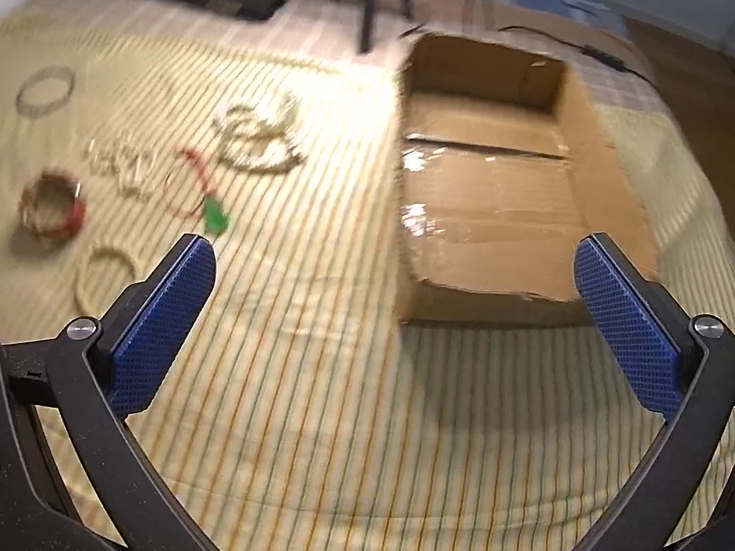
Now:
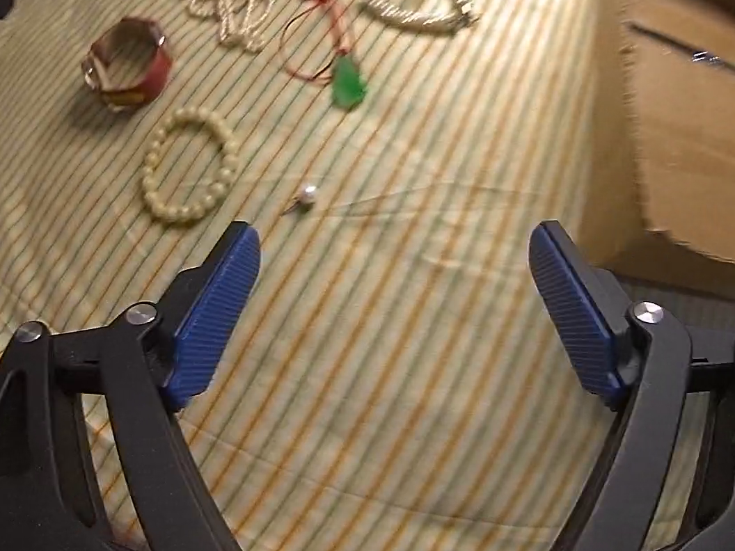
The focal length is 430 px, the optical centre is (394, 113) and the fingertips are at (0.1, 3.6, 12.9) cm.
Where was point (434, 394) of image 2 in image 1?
[310, 422]
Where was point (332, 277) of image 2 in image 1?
[222, 349]
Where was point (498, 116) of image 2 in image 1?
[325, 226]
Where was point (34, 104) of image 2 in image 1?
out of view
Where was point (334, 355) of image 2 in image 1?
[232, 402]
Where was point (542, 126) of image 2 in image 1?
[359, 228]
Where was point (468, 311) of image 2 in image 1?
[321, 362]
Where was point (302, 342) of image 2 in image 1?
[208, 396]
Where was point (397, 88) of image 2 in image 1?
[250, 216]
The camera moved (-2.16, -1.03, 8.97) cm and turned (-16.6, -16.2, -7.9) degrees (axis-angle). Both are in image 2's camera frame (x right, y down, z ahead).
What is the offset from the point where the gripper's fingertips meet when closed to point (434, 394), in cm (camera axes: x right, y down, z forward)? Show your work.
Same point in image 1: (310, 422)
Lens distortion: too large to triangulate
Depth ≈ 14.7 cm
Right of the camera ≈ 1.6 cm
Down from the camera ≈ 11.5 cm
Offset = (right, down, depth) - fingertips = (1.6, 11.5, 14.7) - (0.1, 3.6, 12.9) = (1.5, 7.9, 1.8) cm
Between the fingers? no
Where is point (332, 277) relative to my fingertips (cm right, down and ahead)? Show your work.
Same point in image 1: (222, 349)
Lens distortion: too large to triangulate
Depth ≈ 17.3 cm
Right of the camera ≈ -2.7 cm
Down from the camera ≈ 7.0 cm
Offset = (right, down, depth) - fingertips = (-2.7, 7.0, 17.3) - (0.1, 3.6, 12.9) = (-2.8, 3.4, 4.4) cm
Between the fingers? no
